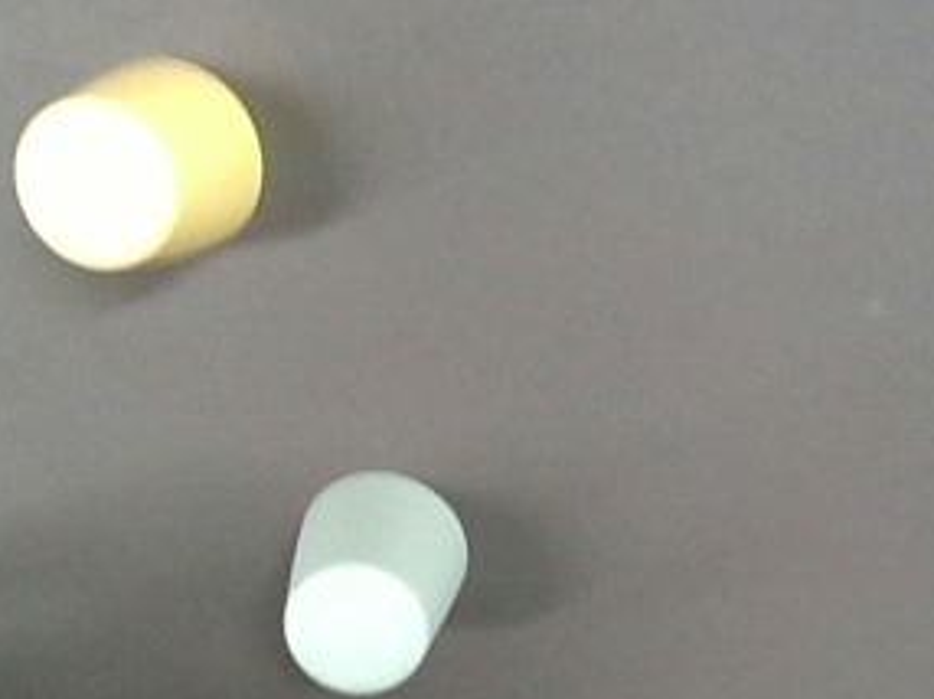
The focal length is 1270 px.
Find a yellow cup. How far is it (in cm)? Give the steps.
Location: (142, 161)
Opposite edges: (101, 75), (174, 257)
Span in pixels = √((174 - 101)² + (257 - 75)²) = 196 px
Physical span ≈ 6.8 cm
Distance from the camera = focal length · physical span / span in pixels = 1270 · 6.8 / 196 = 44.1 cm
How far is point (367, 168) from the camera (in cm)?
51.1
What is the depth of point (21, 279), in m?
0.526
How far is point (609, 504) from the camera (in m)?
0.565
